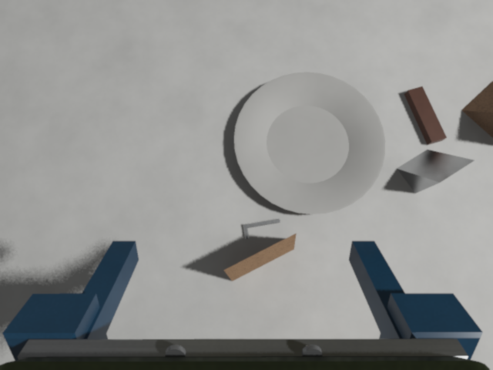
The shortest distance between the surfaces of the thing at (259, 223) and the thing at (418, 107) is 18cm.
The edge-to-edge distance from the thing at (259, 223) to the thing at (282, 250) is 2cm.
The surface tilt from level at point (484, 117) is 90 degrees.
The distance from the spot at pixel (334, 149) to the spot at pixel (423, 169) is 9cm.
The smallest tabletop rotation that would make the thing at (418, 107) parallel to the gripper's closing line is 73 degrees.
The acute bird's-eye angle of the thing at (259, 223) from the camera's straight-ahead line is 79 degrees.
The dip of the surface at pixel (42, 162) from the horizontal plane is 0 degrees.
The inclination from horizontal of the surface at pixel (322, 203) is 15 degrees.
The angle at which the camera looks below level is 76 degrees.
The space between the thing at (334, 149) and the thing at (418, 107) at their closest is 5cm.
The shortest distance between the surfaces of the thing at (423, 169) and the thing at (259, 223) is 14cm.
